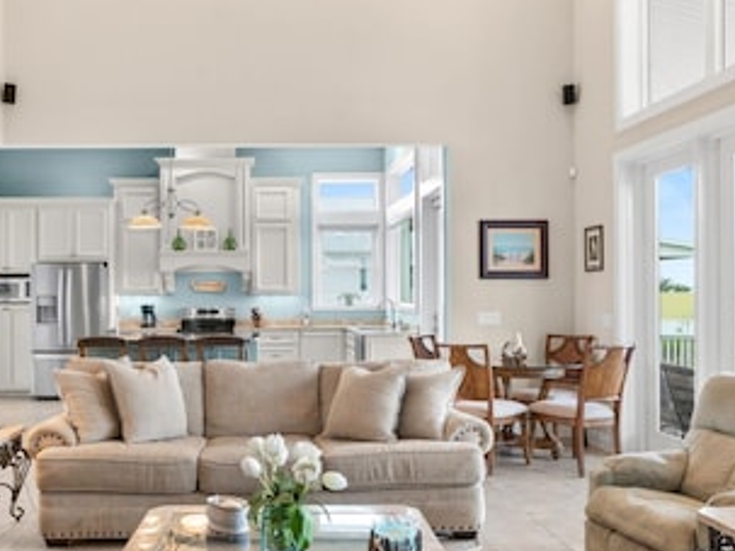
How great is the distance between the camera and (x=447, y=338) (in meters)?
6.56

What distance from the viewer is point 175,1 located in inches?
248

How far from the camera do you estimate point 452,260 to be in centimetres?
660

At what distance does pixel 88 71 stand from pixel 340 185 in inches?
142

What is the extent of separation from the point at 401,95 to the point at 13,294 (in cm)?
515

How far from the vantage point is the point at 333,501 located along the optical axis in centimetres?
374

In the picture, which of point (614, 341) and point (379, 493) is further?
point (614, 341)

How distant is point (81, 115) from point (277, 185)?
3.05 m

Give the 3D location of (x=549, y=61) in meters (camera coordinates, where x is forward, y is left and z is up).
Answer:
(6.73, -1.50, 1.80)

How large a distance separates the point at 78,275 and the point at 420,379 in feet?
18.4

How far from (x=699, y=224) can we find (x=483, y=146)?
2047 mm

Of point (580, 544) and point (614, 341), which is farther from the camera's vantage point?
point (614, 341)

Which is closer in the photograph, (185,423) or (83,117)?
(185,423)

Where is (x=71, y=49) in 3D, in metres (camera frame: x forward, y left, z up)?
(6.22, 2.52, 1.91)

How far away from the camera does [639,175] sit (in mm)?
6002

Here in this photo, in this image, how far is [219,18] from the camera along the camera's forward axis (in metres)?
6.34

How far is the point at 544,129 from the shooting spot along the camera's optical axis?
22.1 feet

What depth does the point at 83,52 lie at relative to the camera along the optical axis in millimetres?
6227

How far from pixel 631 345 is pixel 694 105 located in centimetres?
167

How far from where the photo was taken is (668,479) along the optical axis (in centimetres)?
341

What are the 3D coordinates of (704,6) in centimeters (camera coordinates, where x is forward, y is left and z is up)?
(515, -209, 169)
